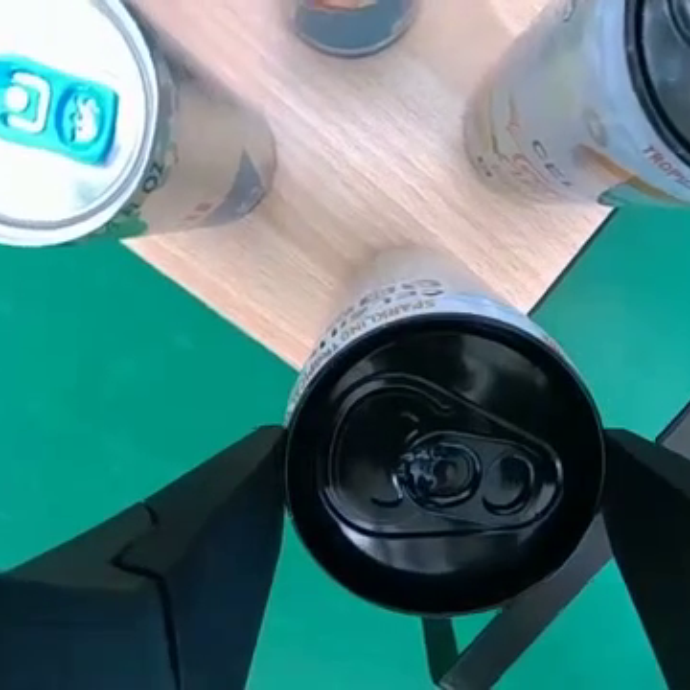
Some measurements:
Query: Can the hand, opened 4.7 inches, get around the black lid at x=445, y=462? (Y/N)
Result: Y
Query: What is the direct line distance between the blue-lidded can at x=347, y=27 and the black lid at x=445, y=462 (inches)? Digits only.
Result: 7.1
